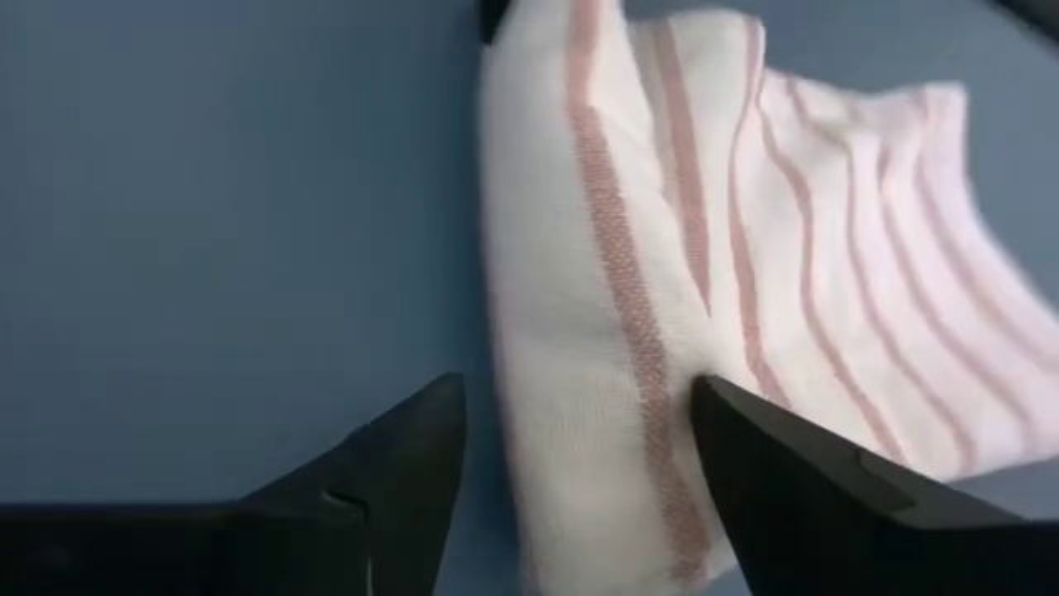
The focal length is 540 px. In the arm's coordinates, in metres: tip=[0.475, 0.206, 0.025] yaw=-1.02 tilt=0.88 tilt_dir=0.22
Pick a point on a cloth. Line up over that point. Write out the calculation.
Cloth: pixel (851, 313)
Going straight down, the gripper lands at: (575, 396)
Offset right in the image ≈ 0.128 m
Offset up in the image ≈ 0.053 m
Image right, in the arm's axes = (cos(yaw), sin(yaw)) = (cos(-1.02), sin(-1.02)) = (0.523, -0.852)
Image up, in the arm's axes = (-sin(yaw), cos(yaw)) = (0.852, 0.523)
Move = offset right * image right + offset up * image up = 0.128 * (0.523, -0.852) + 0.053 * (0.852, 0.523) = (0.112, -0.081) m
Goal = tip + move = (0.475, 0.206) + (0.112, -0.081) = (0.587, 0.125) m
Distance to move = sqrt(0.112^2 + (-0.081)^2) = 0.138 m
Already lined up (within 0.02 m)? 0.138 >= 0.02, so no
